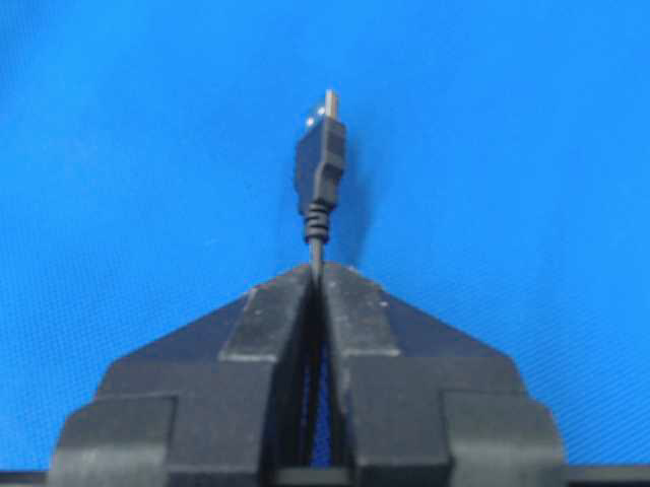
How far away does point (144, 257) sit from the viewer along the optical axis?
175mm

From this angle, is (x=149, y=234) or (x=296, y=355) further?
(x=149, y=234)

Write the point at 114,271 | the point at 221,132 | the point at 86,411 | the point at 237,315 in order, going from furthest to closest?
the point at 221,132, the point at 114,271, the point at 237,315, the point at 86,411

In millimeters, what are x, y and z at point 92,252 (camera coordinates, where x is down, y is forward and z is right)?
(0, 175, -60)

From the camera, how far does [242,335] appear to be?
10.7 centimetres

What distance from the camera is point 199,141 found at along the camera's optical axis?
19.3 centimetres

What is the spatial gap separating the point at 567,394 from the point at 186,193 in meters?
0.114

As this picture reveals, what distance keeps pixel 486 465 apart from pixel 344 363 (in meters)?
0.025

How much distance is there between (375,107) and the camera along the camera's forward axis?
20.3 cm

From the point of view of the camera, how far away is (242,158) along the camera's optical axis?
0.192m

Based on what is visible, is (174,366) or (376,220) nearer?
(174,366)

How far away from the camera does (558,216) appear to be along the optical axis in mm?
189

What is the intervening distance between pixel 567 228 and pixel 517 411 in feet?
0.390

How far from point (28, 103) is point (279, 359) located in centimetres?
14.0

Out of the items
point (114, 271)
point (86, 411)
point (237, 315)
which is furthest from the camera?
point (114, 271)

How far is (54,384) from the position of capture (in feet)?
0.517

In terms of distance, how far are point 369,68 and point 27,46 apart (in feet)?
0.353

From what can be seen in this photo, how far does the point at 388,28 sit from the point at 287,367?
14.7 cm

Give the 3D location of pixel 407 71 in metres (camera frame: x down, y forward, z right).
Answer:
(-0.058, 0.211, 0.028)

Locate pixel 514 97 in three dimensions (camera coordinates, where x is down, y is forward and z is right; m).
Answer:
(-0.049, 0.209, 0.061)

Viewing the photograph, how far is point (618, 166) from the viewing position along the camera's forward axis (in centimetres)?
19.8

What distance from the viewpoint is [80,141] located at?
191 millimetres

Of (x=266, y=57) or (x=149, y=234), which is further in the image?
(x=266, y=57)
